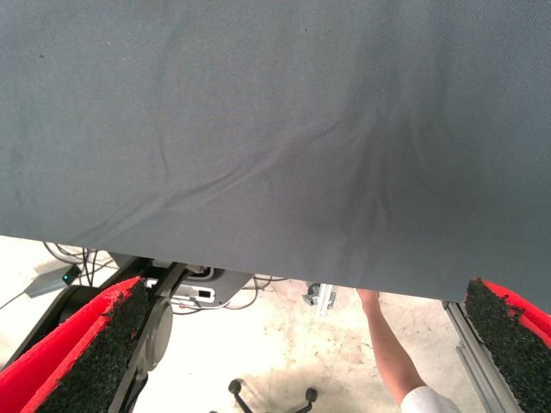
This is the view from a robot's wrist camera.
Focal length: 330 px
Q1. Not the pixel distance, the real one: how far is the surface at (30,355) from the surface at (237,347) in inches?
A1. 70.2 inches

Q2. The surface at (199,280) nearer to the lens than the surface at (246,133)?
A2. no

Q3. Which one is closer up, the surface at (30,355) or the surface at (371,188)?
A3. the surface at (30,355)

